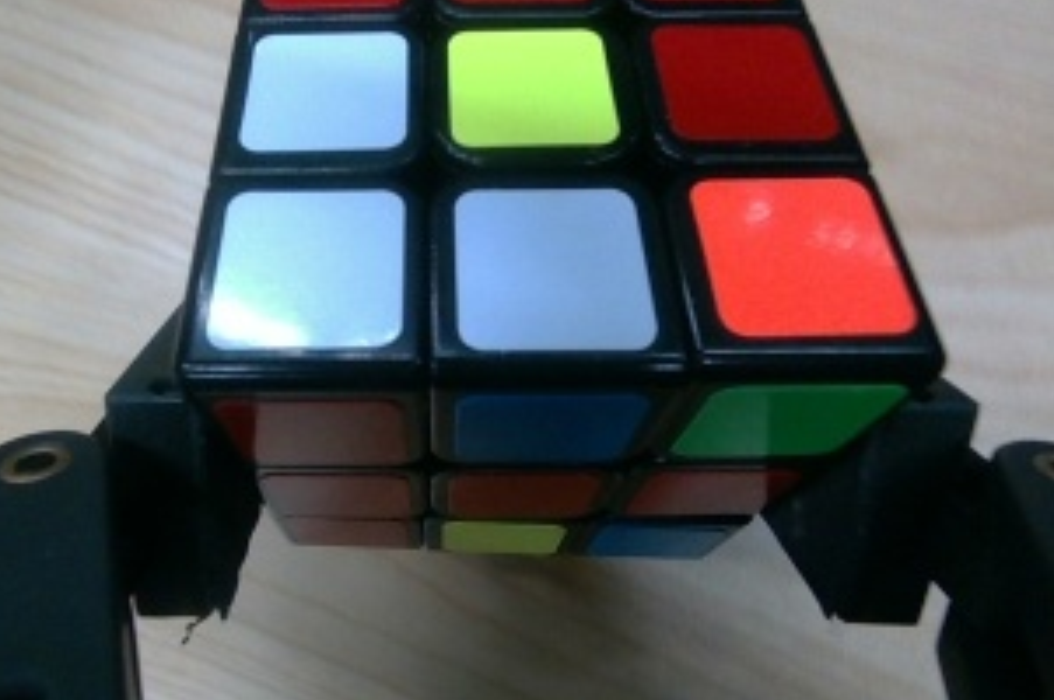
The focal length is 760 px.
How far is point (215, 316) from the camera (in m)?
0.063
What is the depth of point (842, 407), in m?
0.063
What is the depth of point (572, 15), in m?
0.078
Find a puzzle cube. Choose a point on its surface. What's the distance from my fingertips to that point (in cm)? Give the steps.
Where the fingertips would meet: pixel (482, 327), depth ≈ 11.2 cm
Puzzle cube: pixel (562, 320), depth ≈ 6.1 cm
Forward = object depth - fingertip depth = 6.1 - 11.2 = -5.1 cm
Right of the fingertips ≈ 0.2 cm
Down from the fingertips ≈ -0.4 cm
Distance = √(forward² + right² + down²) = √((-5.1)² + 0.2² + (-0.4)²) = 5.1 cm
